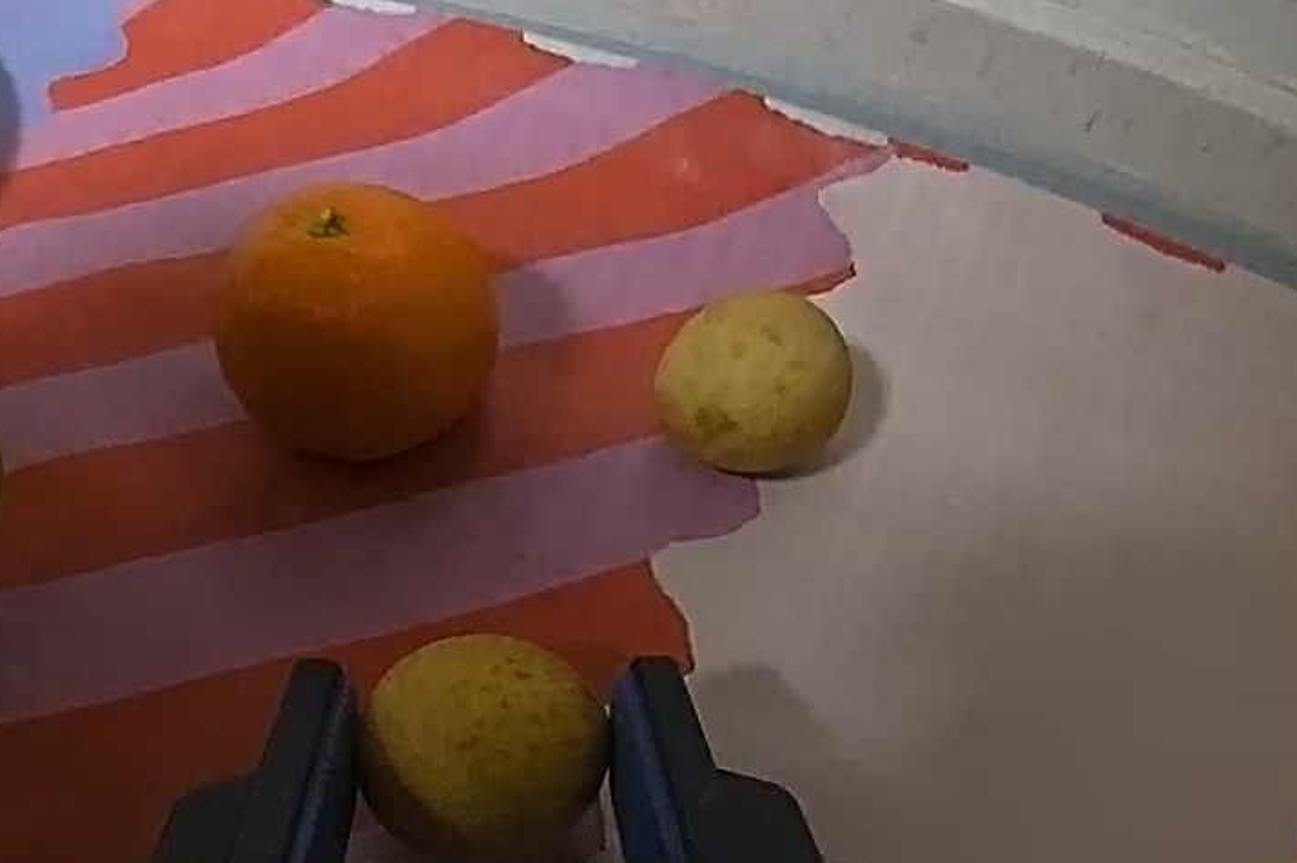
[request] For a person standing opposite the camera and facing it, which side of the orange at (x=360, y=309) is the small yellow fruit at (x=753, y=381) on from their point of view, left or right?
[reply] left
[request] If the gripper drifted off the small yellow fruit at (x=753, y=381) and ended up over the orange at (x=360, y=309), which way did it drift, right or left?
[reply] left
